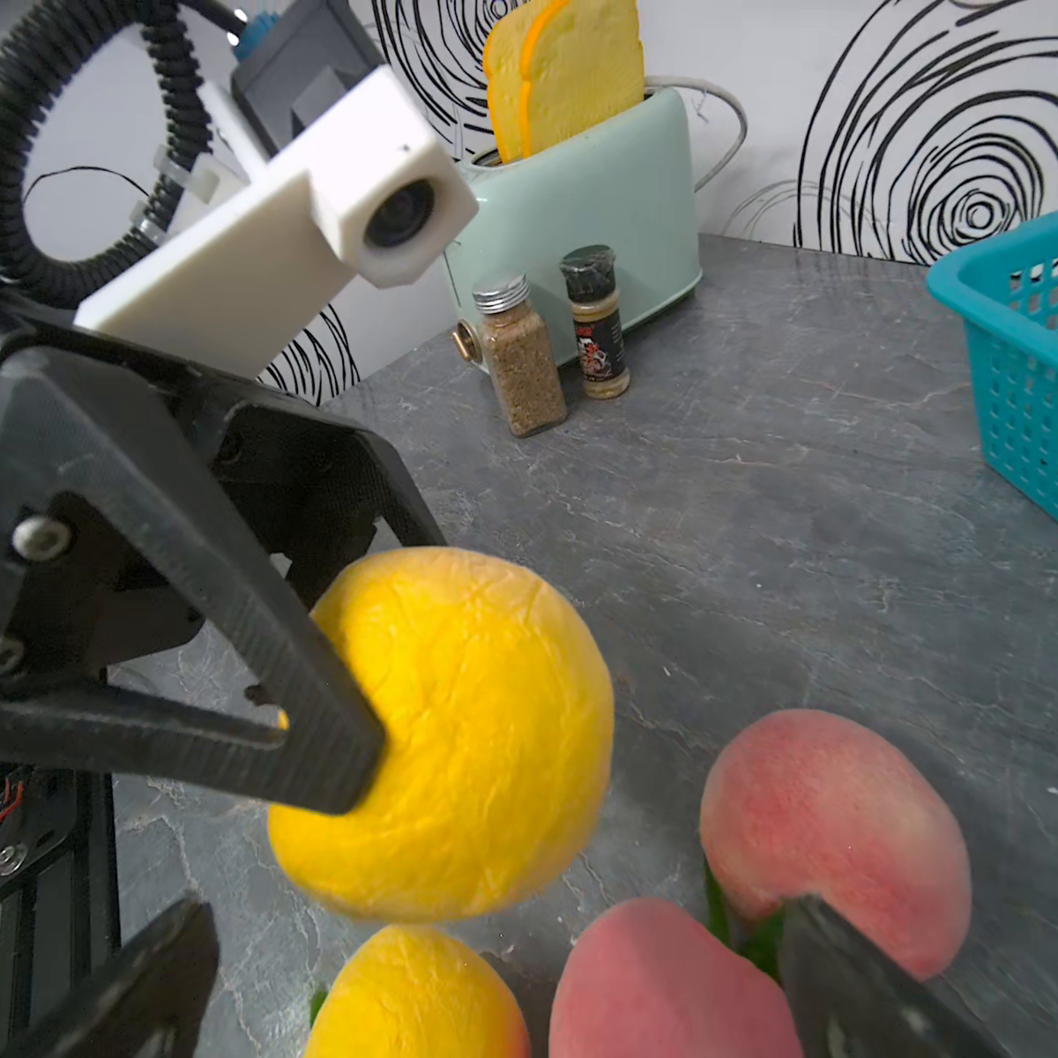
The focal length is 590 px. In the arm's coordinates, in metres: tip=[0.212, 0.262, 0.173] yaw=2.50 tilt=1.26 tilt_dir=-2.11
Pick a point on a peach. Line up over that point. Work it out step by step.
Peach: pixel (825, 817)
Going straight down, the gripper lands at: (502, 863)
Gap right in the picture ≈ 0.068 m
Gap up in the picture ≈ 0.036 m
Picture right, in the arm's axes = (cos(yaw), sin(yaw)) = (cos(2.50), sin(2.50)) = (-0.801, 0.598)
Picture up, in the arm's axes = (-sin(yaw), cos(yaw)) = (-0.598, -0.801)
Move = gap right * picture right + gap up * picture up = 0.068 * (-0.801, 0.598) + 0.036 * (-0.598, -0.801) = (-0.076, 0.012) m
New position = tip + move = (0.212, 0.262) + (-0.076, 0.012) = (0.136, 0.274) m
Length of the move = sqrt((-0.076)^2 + 0.012^2) = 0.077 m
Lined up already (within 0.02 m)? 0.077 >= 0.02, so no
